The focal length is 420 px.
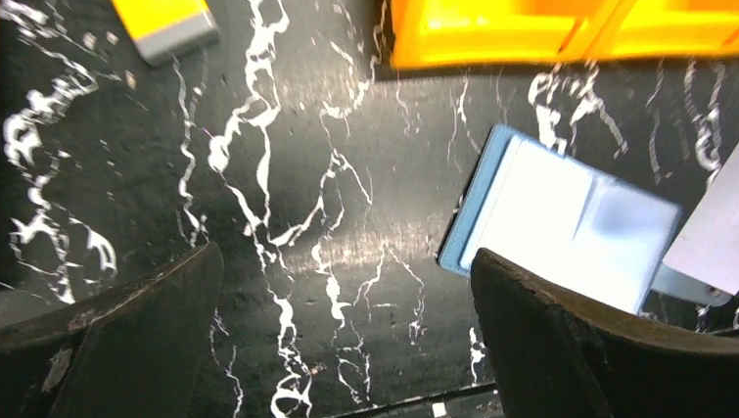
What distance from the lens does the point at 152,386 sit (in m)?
0.097

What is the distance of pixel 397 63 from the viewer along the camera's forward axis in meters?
0.239

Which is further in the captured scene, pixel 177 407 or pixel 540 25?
pixel 540 25

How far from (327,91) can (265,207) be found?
81 mm

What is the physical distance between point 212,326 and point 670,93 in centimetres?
36.2

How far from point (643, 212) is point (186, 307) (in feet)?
1.025

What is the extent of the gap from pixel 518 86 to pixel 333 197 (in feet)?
0.479

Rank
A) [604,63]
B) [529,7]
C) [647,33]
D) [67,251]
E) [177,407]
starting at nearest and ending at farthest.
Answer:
[177,407] < [67,251] < [647,33] < [529,7] < [604,63]

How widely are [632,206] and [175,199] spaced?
308 mm

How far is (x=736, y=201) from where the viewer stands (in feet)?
0.740

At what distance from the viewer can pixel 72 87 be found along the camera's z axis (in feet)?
0.741

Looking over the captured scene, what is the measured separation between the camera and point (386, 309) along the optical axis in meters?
0.286

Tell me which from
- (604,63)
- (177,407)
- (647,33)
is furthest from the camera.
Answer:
(604,63)

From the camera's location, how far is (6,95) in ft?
0.717

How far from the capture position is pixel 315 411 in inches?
11.17

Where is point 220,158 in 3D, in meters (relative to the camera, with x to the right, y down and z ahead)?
(-0.089, -0.031, 0.249)

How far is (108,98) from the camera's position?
0.231 meters

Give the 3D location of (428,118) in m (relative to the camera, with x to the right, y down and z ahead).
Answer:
(0.038, -0.059, 0.277)

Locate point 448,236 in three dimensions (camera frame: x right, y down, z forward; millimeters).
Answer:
(53, 18, 289)

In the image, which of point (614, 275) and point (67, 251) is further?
point (614, 275)

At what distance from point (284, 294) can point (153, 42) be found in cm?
16.3

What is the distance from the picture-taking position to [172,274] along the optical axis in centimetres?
11.1

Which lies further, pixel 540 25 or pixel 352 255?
pixel 352 255
